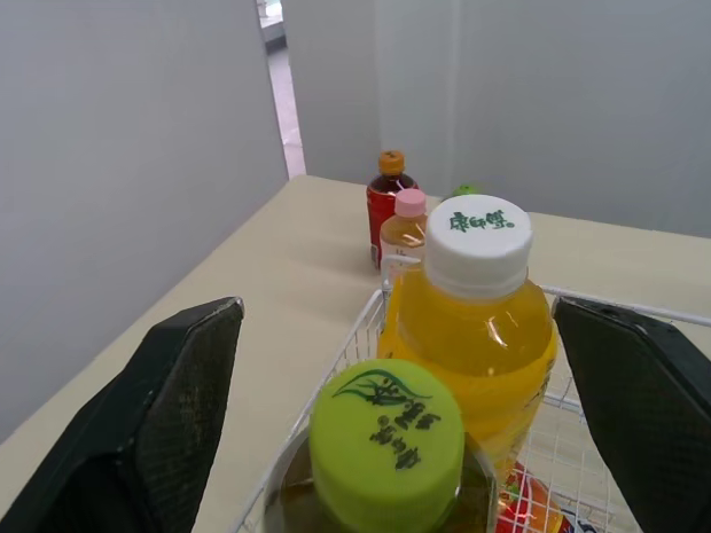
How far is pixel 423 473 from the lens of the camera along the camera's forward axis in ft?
0.22

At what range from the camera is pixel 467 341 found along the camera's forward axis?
5.09 inches

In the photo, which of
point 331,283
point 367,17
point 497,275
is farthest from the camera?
point 367,17

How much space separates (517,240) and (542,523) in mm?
211

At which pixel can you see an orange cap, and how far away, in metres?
(391, 163), 0.498 metres

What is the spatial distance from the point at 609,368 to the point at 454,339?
0.05 metres

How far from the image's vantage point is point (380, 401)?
7.8 cm

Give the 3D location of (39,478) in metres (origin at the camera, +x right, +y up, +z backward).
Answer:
(-0.039, -0.026, -0.056)

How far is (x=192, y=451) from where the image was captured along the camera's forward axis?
70mm

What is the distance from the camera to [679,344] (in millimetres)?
69

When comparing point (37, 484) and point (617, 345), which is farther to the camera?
point (617, 345)

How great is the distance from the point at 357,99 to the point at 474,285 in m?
0.80

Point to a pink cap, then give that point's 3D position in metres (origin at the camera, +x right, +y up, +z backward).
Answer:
(411,203), at (0.053, 0.060, -0.432)

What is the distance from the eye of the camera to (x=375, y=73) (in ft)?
2.66

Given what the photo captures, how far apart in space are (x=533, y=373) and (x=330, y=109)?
2.722 feet

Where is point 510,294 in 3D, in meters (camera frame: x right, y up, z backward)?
(0.043, -0.008, -0.124)

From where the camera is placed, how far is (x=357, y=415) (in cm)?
7.7

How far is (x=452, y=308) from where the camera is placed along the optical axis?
0.13 meters

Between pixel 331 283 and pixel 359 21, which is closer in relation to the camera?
pixel 331 283
